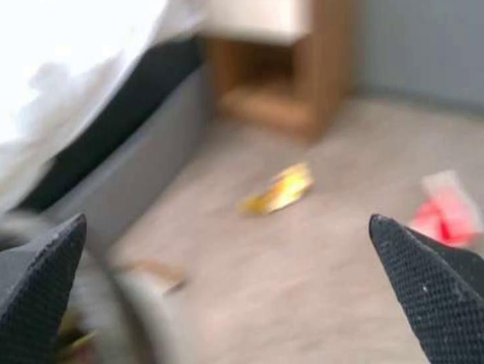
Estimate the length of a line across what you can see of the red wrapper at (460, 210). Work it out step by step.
True size ≈ 15.3 cm
Opposite edges: (425, 200), (483, 217)
Size in the image = √((483 − 425)² + (217 − 200)²) = 60 px
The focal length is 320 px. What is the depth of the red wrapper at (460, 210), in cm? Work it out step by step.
Distance from the camera = focal length × true size / size in the image = 320 × 15.3 / 60 = 81.6 cm
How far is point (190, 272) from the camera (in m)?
0.91
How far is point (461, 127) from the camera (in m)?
1.00
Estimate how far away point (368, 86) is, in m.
1.20
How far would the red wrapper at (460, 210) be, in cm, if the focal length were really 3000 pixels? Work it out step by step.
Distance from the camera = focal length × true size / size in the image = 3000 × 15.3 / 60 = 765.0 cm
